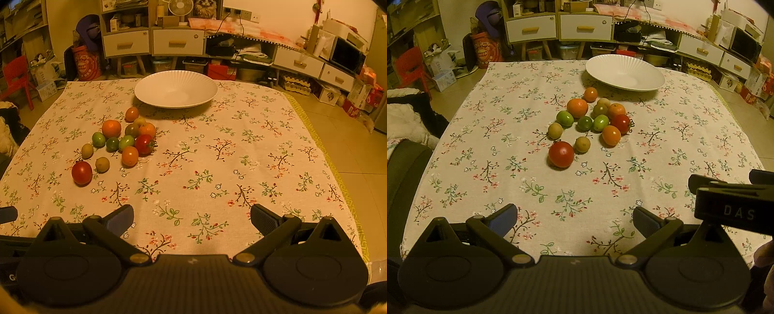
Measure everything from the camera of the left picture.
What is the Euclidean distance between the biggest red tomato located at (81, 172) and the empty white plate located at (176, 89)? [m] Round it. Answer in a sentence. Between the biggest red tomato located at (81, 172) and the empty white plate located at (176, 89), the distance is 0.33 m.
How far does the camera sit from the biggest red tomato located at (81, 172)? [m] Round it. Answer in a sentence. The biggest red tomato located at (81, 172) has a depth from the camera of 0.26 m.
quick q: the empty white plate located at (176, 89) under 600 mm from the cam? yes
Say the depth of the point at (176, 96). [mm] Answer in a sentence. Relative to the camera, the point at (176, 96) sits at a depth of 448 mm.
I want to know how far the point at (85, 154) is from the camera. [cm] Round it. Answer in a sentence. The estimated depth of the point at (85, 154) from the camera is 30 cm.
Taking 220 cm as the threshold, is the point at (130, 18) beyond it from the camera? no
